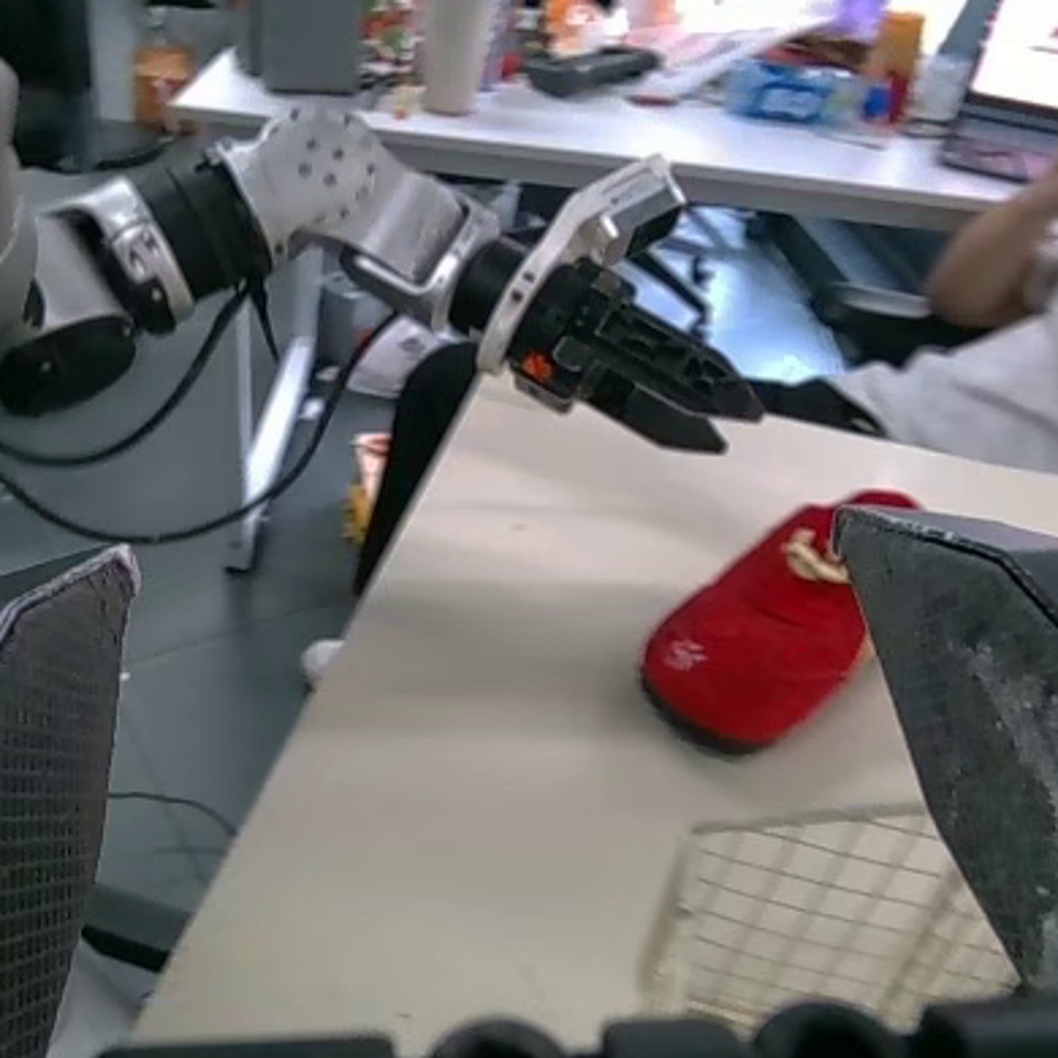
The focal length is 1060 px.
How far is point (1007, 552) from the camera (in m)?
0.076
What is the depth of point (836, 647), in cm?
42.7
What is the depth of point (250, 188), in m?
0.445
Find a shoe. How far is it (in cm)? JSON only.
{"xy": [769, 641], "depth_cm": 42.7}
